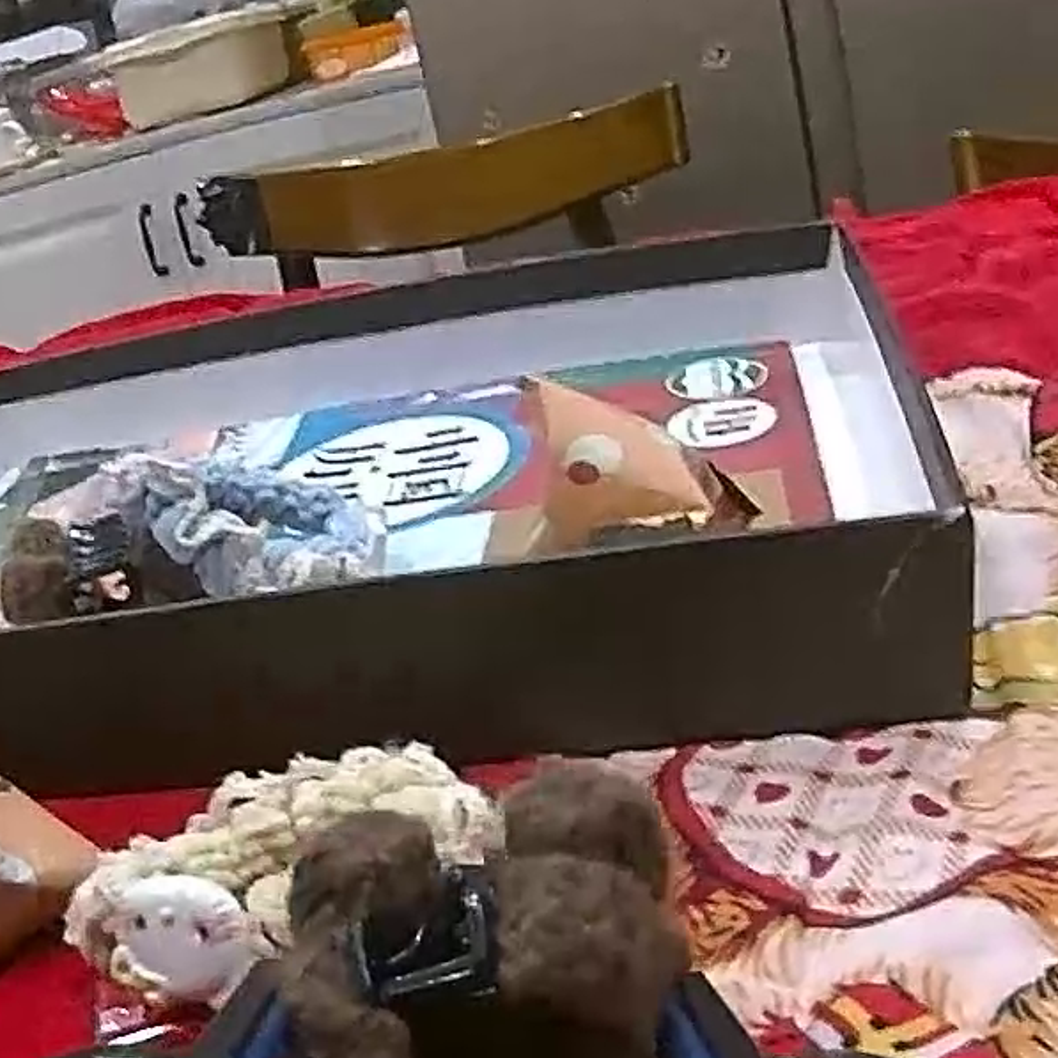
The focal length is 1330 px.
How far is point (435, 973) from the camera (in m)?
0.13
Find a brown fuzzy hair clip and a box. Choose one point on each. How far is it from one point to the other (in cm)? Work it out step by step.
Brown fuzzy hair clip: at (447, 996), depth ≈ 13.1 cm
Box: at (840, 621), depth ≈ 22.5 cm
Offset in the image plane ≈ 7.9 cm
Depth offset = 22.5 − 13.1 = 9.4 cm
Straight-line distance = √(offset in the image plane² + depth offset²) = √(7.9² + 9.4²) = 12.3 cm
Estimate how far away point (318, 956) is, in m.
0.13
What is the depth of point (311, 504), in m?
0.31
